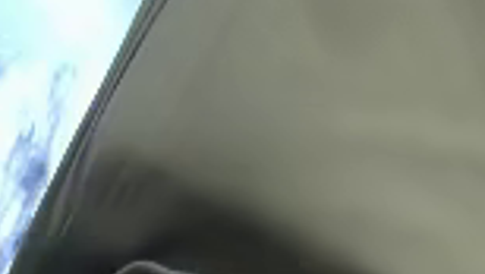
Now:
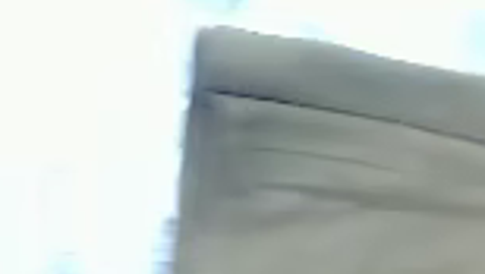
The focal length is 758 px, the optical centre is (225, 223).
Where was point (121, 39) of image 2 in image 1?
out of view
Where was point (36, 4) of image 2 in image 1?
out of view
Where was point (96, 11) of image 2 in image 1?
out of view
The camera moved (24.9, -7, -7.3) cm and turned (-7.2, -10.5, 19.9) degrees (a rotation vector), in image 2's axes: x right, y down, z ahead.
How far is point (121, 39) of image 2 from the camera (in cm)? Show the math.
In image 1: out of view, so can't triangulate
Depth by eye ≈ 35.1 cm
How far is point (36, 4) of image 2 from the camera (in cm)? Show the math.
In image 1: out of view, so can't triangulate
Depth by eye ≈ 33.4 cm
